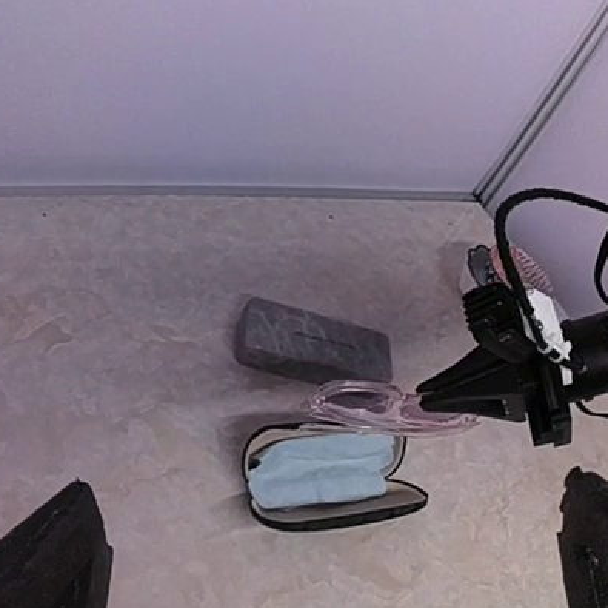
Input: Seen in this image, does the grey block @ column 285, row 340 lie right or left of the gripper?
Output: left
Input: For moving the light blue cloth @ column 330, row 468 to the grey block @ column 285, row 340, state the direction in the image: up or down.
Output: up
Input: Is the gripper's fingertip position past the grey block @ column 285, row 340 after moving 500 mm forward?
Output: yes
